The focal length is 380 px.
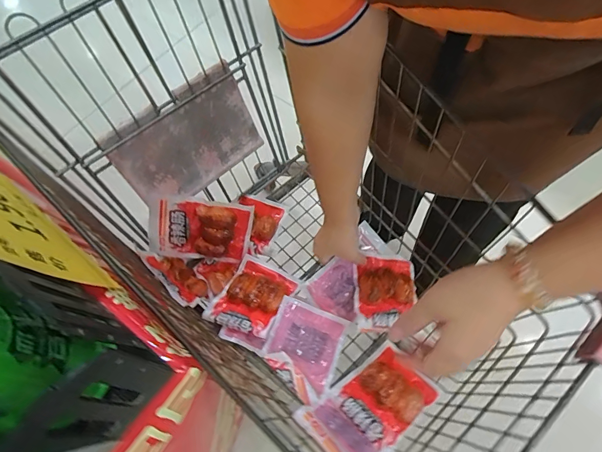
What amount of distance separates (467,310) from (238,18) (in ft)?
1.64

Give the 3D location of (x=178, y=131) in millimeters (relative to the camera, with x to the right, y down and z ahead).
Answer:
(-187, -144, 574)

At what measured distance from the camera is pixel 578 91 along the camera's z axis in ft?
1.45

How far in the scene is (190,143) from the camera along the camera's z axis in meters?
0.59

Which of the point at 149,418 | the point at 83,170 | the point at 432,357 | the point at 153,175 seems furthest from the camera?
the point at 153,175

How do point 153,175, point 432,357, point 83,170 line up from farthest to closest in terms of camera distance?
point 153,175 → point 83,170 → point 432,357

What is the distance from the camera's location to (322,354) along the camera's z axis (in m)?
0.57

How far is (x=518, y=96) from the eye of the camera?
0.47m

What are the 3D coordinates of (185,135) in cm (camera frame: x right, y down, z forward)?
(-17.9, -14.0, 58.3)

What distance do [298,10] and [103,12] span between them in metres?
0.29

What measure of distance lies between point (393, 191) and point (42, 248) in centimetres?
80.2

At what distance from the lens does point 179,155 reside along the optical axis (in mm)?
589

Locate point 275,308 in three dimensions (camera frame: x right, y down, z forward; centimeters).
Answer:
(-4.0, 12.9, 58.7)

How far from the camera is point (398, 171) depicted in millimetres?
557

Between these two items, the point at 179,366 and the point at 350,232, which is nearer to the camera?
the point at 179,366

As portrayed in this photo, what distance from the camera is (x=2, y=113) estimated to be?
43.3cm

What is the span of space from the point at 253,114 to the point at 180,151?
0.452ft

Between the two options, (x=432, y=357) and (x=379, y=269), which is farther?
(x=379, y=269)

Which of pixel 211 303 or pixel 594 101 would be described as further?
pixel 211 303

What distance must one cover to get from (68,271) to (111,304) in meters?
0.05

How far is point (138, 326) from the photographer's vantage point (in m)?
0.33

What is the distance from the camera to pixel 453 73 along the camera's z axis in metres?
0.42

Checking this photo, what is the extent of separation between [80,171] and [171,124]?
5.55 inches
